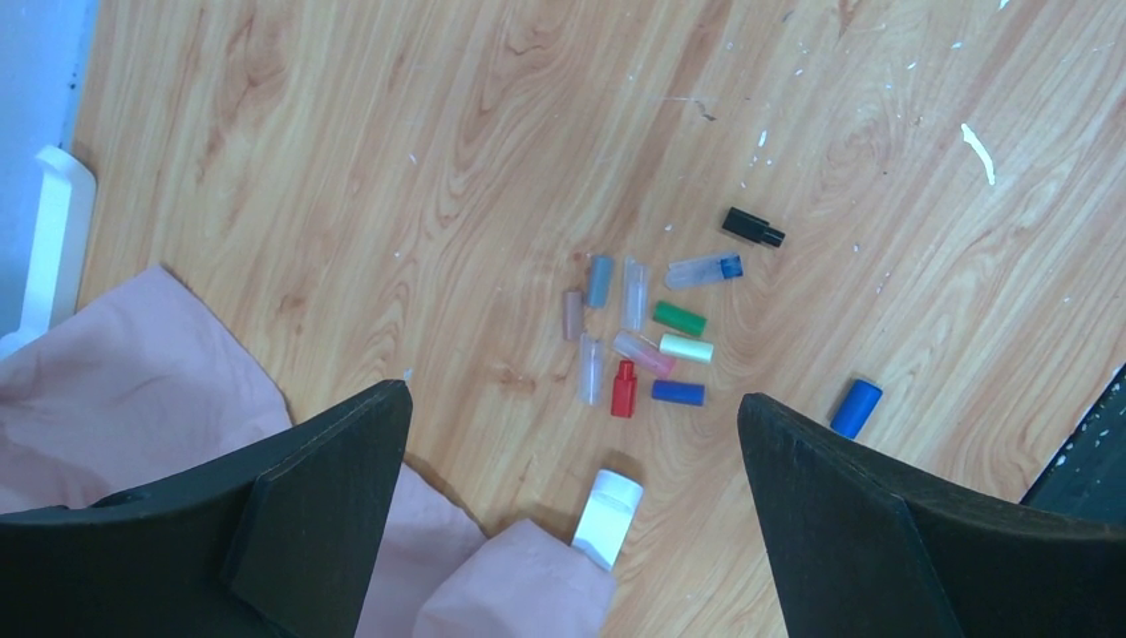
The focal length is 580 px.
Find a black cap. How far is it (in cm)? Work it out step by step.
Pixel: (753, 226)
Edges: (726, 218), (782, 241)
Span in pixels = sqrt((782 - 726)^2 + (241 - 218)^2) = 61 px
True span ≈ 3.3 cm
Depth = focal length * true span / span in pixels = 580 * 3.3 / 61 = 31.4 cm
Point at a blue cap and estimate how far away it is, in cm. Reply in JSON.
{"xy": [855, 408], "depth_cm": 31.0}
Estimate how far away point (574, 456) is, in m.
0.375
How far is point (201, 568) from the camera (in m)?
0.068
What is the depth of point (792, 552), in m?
0.111
